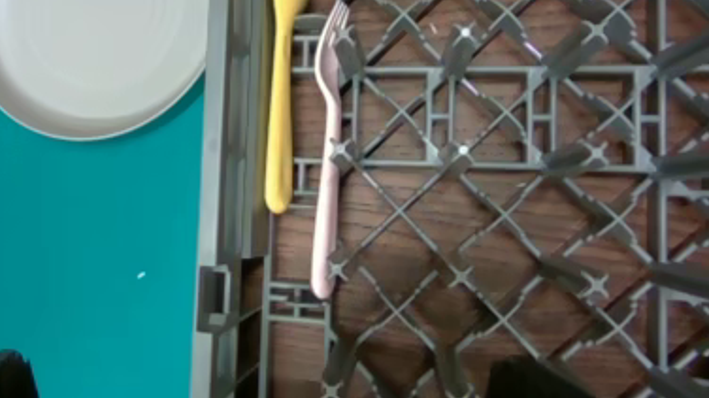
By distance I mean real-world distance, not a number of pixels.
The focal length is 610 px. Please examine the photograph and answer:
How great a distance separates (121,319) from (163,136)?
0.117 m

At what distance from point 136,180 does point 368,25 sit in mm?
171

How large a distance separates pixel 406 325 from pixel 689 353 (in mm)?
137

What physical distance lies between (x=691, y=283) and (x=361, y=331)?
0.164 m

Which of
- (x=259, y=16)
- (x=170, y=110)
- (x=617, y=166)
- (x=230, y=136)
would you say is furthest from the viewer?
(x=170, y=110)

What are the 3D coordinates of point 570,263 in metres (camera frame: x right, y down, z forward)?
(0.108, 0.032, 0.335)

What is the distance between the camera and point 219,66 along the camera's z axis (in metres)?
0.268

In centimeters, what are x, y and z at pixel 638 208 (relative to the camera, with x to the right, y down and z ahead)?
(14.4, 0.4, 34.2)

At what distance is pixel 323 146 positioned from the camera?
35.5cm

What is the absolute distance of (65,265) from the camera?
373 mm

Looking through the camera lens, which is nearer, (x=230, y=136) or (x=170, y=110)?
(x=230, y=136)

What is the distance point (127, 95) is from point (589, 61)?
0.882ft

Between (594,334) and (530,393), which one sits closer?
(530,393)

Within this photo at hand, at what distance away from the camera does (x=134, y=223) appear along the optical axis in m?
0.370

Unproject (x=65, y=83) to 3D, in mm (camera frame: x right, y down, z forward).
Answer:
(-189, -75, 373)

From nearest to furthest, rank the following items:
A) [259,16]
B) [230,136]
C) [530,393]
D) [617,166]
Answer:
[530,393] → [230,136] → [259,16] → [617,166]

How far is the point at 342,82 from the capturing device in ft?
1.141

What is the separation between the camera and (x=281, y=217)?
358 mm

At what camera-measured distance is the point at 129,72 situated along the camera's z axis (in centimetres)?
37.1

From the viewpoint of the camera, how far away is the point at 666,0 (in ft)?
1.121

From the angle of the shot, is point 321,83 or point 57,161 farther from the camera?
point 57,161

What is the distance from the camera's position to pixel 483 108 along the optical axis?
0.348m

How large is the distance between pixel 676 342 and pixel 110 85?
13.69 inches
